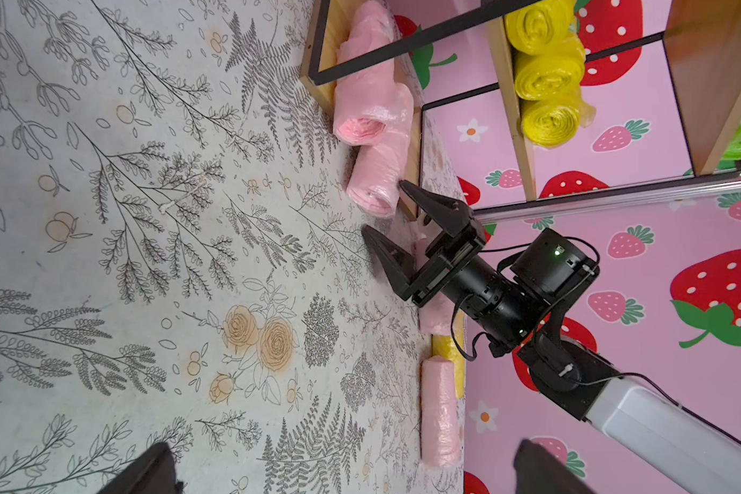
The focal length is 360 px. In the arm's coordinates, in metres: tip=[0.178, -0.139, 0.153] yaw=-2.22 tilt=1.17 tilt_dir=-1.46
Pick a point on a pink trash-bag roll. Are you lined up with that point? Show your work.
Pink trash-bag roll: pixel (370, 111)
Going straight down, the gripper lands at: (84, 404)
Error right in the picture: about 0.182 m
Error up in the picture: about 0.222 m
Picture right, in the arm's axes = (cos(yaw), sin(yaw)) = (cos(-2.22), sin(-2.22)) = (-0.605, -0.797)
Picture up, in the arm's axes = (-sin(yaw), cos(yaw)) = (0.797, -0.605)
Move = error right * picture right + error up * picture up = 0.182 * (-0.605, -0.797) + 0.222 * (0.797, -0.605) = (0.067, -0.279) m
Goal = tip + move = (0.178, -0.139) + (0.067, -0.279) = (0.245, -0.418) m
Distance to move = sqrt(0.067^2 + (-0.279)^2) = 0.287 m
Lined up (within 0.02 m)? 0.287 >= 0.02, so no
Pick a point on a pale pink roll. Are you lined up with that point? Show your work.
Pale pink roll: pixel (377, 175)
Going straight down, the gripper lands at: (84, 404)
Error right in the picture: about 0.232 m
Error up in the picture: about 0.184 m
Picture right, in the arm's axes = (cos(yaw), sin(yaw)) = (cos(-2.22), sin(-2.22)) = (-0.605, -0.797)
Picture up, in the arm's axes = (-sin(yaw), cos(yaw)) = (0.797, -0.605)
Move = error right * picture right + error up * picture up = 0.232 * (-0.605, -0.797) + 0.184 * (0.797, -0.605) = (0.006, -0.296) m
Goal = tip + move = (0.178, -0.139) + (0.006, -0.296) = (0.184, -0.435) m
Distance to move = sqrt(0.006^2 + (-0.296)^2) = 0.296 m
Lined up (within 0.02 m)? 0.296 >= 0.02, so no
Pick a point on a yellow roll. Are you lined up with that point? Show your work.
Yellow roll: pixel (537, 26)
Going straight down, the gripper lands at: (84, 404)
Error right in the picture: about 0.184 m
Error up in the picture: about 0.244 m
Picture right, in the arm's axes = (cos(yaw), sin(yaw)) = (cos(-2.22), sin(-2.22)) = (-0.605, -0.797)
Picture up, in the arm's axes = (-sin(yaw), cos(yaw)) = (0.797, -0.605)
Move = error right * picture right + error up * picture up = 0.184 * (-0.605, -0.797) + 0.244 * (0.797, -0.605) = (0.083, -0.294) m
Goal = tip + move = (0.178, -0.139) + (0.083, -0.294) = (0.261, -0.433) m
Distance to move = sqrt(0.083^2 + (-0.294)^2) = 0.305 m
Lined up (within 0.02 m)? 0.305 >= 0.02, so no
